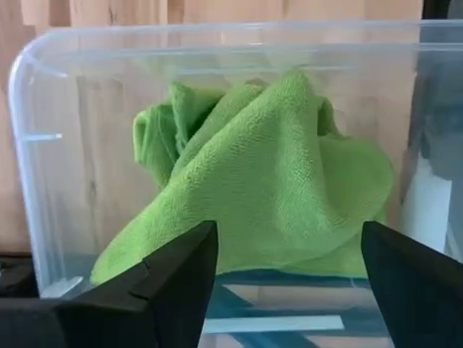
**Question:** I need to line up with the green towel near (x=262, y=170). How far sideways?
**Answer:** Left: 1.1 centimetres

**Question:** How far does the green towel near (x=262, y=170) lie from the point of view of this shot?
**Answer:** 18.9 centimetres

